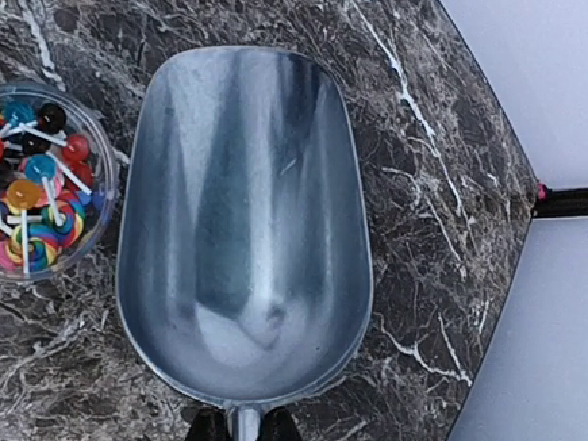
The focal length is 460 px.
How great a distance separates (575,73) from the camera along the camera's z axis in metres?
0.462

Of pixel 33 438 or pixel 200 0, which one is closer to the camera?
pixel 33 438

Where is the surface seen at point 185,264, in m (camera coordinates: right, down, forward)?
(-0.030, 0.013, 0.128)

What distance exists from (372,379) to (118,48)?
12.33 inches

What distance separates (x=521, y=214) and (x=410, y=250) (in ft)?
0.810

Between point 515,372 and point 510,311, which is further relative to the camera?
point 510,311

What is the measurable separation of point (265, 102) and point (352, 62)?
0.800 ft

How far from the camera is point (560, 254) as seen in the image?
1.935ft

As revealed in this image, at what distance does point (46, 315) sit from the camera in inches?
8.53

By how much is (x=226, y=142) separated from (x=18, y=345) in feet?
0.542

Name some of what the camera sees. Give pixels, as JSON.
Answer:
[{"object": "clear round jar", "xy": [91, 229]}, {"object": "metal scoop", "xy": [242, 225]}]

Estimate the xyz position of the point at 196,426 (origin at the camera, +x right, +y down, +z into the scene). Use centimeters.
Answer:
(-1.8, 4.1, 8.3)

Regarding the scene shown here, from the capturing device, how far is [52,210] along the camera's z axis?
0.188 m

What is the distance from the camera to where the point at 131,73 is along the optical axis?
0.248m

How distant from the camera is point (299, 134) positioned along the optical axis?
0.140 metres

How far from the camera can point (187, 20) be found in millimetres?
271

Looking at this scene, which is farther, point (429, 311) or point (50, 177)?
point (429, 311)

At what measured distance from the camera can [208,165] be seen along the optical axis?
13.8cm
